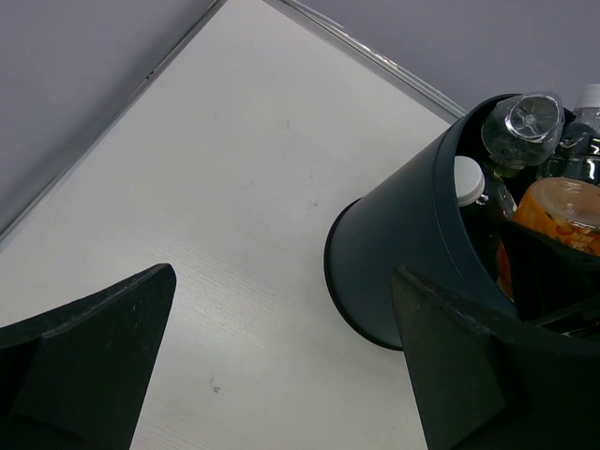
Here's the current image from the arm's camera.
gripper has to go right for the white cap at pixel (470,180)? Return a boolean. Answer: True
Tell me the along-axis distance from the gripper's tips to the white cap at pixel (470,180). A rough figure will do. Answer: ~13 cm.
